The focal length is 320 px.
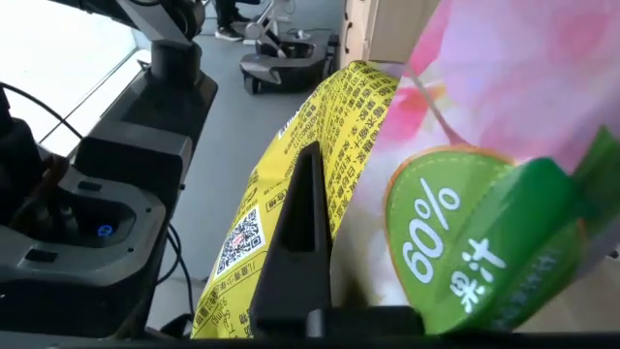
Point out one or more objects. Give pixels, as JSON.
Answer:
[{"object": "snack bag", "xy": [465, 184]}]

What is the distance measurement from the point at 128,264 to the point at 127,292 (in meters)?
0.030

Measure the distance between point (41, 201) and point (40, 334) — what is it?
13.0 cm

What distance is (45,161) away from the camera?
1.052 ft

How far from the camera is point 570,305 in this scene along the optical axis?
454 millimetres

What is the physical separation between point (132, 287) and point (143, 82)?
360mm

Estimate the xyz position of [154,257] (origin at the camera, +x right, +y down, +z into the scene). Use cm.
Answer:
(-18.7, 10.3, 38.3)

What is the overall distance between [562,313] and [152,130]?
66.3 centimetres

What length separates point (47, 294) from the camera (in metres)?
0.309

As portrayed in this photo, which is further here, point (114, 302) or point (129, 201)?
point (129, 201)

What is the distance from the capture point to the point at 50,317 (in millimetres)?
304

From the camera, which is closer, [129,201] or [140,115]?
[129,201]

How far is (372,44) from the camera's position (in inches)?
35.41

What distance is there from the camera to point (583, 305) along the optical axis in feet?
1.492

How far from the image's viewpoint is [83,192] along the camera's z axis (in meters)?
0.392

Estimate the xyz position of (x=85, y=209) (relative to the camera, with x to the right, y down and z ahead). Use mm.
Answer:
(-275, 45, 387)

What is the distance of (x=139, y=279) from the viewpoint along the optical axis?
0.357m

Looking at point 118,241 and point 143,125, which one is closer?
point 118,241
